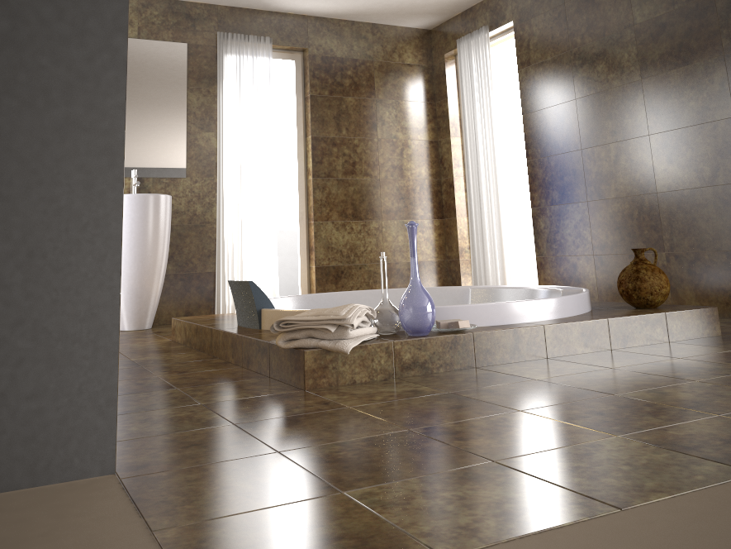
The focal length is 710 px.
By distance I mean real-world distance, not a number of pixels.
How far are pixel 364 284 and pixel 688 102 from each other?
3.00 meters

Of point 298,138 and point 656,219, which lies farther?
point 298,138

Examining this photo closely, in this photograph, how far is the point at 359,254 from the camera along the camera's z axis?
20.1 ft

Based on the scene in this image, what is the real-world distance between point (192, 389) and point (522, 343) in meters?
1.22

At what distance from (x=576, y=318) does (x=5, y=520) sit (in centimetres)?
230

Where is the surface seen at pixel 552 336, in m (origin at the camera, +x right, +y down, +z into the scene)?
(0.73, 0.23, 2.93)

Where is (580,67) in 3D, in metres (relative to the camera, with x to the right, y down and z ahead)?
(1.51, -1.42, 4.82)

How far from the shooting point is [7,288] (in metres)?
1.50

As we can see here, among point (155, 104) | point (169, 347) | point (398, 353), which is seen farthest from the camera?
point (155, 104)

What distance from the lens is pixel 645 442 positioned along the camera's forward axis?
165 centimetres

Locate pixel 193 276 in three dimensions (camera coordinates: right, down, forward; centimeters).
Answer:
(-129, 1, 550)

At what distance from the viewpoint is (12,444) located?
4.98 feet

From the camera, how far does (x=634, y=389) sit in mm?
2236

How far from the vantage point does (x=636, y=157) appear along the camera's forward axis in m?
4.49

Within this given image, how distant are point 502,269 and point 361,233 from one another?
1.21 meters

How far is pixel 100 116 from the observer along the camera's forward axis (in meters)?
1.57

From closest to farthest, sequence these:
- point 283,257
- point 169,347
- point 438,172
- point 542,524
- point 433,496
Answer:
point 542,524 → point 433,496 → point 169,347 → point 438,172 → point 283,257

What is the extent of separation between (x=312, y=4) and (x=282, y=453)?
471cm

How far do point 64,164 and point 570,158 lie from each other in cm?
410

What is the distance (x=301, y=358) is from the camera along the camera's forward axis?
248 cm

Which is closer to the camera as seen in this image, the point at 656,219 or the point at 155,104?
the point at 656,219

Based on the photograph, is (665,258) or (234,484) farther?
(665,258)

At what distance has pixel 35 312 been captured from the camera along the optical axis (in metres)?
1.53
